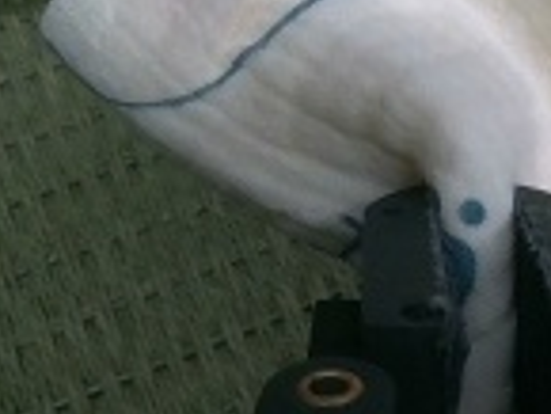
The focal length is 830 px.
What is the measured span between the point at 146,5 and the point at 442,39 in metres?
0.034

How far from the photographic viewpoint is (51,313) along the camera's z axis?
29.0cm

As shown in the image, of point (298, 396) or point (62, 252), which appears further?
point (62, 252)

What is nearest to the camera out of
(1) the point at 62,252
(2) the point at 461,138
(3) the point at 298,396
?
(3) the point at 298,396

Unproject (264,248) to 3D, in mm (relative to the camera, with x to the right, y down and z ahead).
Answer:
(-3, 15, 297)

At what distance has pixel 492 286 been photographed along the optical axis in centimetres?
9.0

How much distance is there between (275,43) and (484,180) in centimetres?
2.8

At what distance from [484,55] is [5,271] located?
0.778 ft

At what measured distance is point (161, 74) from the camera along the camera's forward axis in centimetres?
9.5

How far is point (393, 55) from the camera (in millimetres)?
90

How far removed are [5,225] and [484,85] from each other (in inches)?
9.60

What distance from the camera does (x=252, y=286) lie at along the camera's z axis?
291 mm

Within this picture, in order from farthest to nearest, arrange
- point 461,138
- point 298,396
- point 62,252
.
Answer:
point 62,252 > point 461,138 > point 298,396

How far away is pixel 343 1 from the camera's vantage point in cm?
9.2

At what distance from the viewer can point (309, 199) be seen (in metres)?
0.095

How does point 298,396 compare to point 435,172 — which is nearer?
point 298,396

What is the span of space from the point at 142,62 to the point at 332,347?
0.127 feet

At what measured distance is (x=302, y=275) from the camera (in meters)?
0.291

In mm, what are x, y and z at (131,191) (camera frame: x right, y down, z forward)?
(-50, -5, 309)

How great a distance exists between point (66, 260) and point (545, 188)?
229mm

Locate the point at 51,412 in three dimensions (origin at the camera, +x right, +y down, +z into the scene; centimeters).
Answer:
(-6.9, 6.5, 27.4)

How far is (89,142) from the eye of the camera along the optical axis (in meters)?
0.319
